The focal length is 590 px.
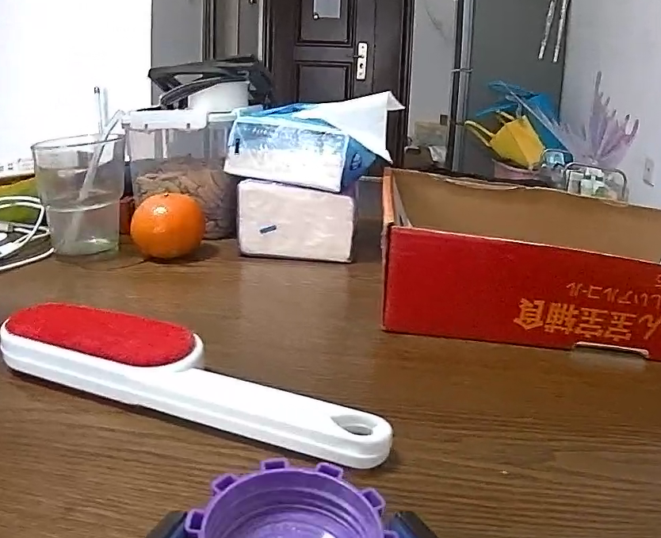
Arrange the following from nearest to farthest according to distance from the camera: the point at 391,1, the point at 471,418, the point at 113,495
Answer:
1. the point at 113,495
2. the point at 471,418
3. the point at 391,1

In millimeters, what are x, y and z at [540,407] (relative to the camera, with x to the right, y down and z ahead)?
(119, 74, 313)

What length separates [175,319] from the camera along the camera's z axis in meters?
0.397

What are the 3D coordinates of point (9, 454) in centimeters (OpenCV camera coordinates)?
(-15.4, 8.3, 24.4)

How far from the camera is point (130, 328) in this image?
1.028 feet

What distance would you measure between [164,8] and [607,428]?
297.0 centimetres

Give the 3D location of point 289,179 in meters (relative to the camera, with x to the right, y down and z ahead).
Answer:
(-0.034, -0.076, 0.501)

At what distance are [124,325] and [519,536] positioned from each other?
23.0cm

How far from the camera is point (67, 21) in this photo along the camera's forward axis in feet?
8.392

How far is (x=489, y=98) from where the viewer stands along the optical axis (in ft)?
9.544

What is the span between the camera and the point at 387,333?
15.36 inches

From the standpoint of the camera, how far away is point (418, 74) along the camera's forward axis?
183.46 inches

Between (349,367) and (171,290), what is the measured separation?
0.574 feet

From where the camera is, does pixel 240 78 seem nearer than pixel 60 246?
No

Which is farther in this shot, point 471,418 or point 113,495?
point 471,418

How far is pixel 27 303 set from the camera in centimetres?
41.5

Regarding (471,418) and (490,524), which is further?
(471,418)

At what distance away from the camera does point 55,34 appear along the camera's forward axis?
8.473 ft

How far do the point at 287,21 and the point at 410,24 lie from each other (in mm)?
985

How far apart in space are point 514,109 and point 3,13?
2596 millimetres

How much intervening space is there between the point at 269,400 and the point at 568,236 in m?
0.431

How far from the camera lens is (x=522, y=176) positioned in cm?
261.2

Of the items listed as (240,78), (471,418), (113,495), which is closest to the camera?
(113,495)
